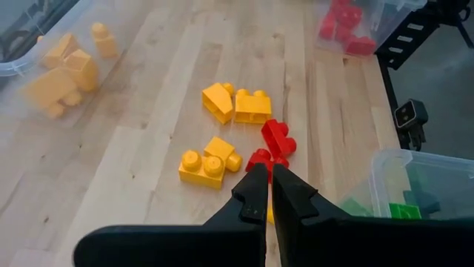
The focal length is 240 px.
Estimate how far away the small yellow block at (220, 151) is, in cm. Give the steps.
Physical span: about 6.0 cm
Edges: (208, 144), (241, 164)
Span in pixels = sqrt((241 - 208)^2 + (164 - 144)^2) = 39 px
Distance = focal length * physical span / span in pixels = 240 * 6.0 / 39 = 36.9 cm
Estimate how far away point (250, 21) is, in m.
0.60
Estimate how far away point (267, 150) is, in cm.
38.6
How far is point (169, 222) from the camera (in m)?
0.34
